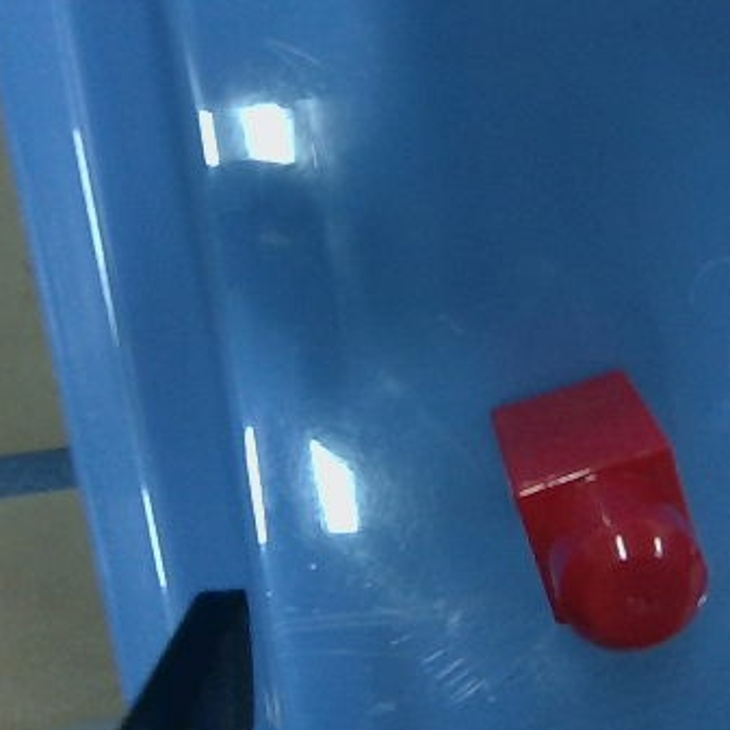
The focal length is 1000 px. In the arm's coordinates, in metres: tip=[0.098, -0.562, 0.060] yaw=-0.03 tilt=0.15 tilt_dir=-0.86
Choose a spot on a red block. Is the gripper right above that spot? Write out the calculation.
Red block: pixel (585, 449)
Where the gripper would land: (530, 538)
Error right in the image ≈ 0.014 m
Error up in the image ≈ 0.011 m
Image right, in the arm's axes = (cos(yaw), sin(yaw)) = (cos(-0.03), sin(-0.03)) = (1.000, -0.030)
Image up, in the arm's axes = (-sin(yaw), cos(yaw)) = (0.030, 1.000)
Move = error right · image right + error up · image up = 0.014 · (1.000, -0.030) + 0.011 · (0.030, 1.000) = (0.014, 0.011) m
New position = tip + move = (0.098, -0.562) + (0.014, 0.011) = (0.112, -0.551) m
Distance to move = √(0.014² + 0.011²) = 0.018 m
Lined up (within 0.02 m)? 0.018 < 0.02, so yes
